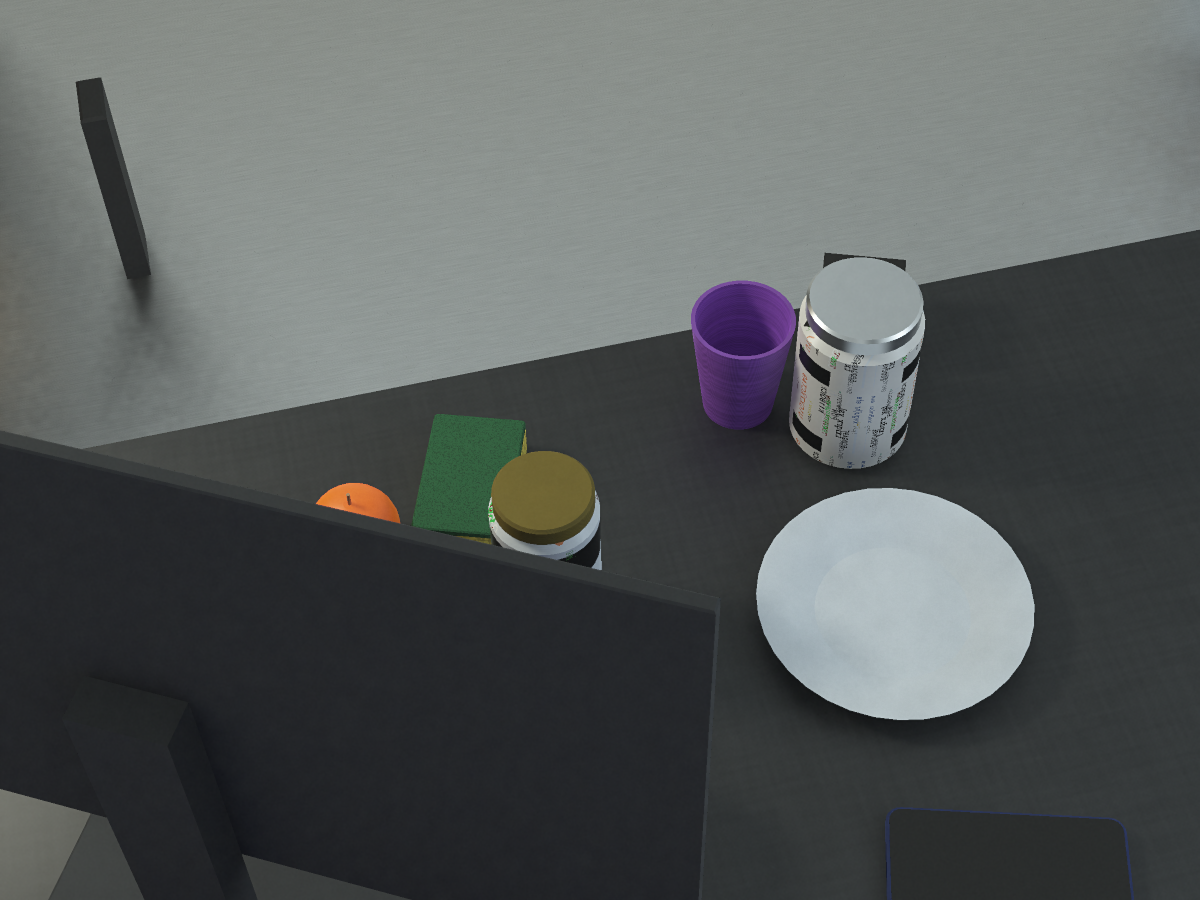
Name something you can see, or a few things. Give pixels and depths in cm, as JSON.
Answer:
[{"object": "plate", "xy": [895, 604], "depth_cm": 130.7}, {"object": "jar", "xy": [856, 362], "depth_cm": 128.6}]

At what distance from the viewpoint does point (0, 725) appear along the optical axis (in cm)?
104.0

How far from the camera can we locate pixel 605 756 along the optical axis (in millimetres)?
876

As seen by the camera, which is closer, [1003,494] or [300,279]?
[1003,494]

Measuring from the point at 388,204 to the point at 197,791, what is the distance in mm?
1823

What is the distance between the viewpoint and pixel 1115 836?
119.7 cm

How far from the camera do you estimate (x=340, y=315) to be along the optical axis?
2.612 meters

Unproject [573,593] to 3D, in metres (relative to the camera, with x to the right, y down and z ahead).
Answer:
(-0.010, 0.057, 0.778)

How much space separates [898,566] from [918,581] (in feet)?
0.057

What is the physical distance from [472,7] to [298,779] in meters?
2.171

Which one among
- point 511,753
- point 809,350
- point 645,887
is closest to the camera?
point 511,753

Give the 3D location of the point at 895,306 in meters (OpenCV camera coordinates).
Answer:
(0.193, -0.094, 1.291)

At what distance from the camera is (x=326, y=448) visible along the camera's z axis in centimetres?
139.8

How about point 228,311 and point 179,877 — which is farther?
point 228,311

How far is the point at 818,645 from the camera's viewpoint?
4.214 ft

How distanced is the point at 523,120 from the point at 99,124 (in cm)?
65.1

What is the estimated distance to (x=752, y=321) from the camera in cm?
139.1

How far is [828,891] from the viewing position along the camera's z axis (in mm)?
1187
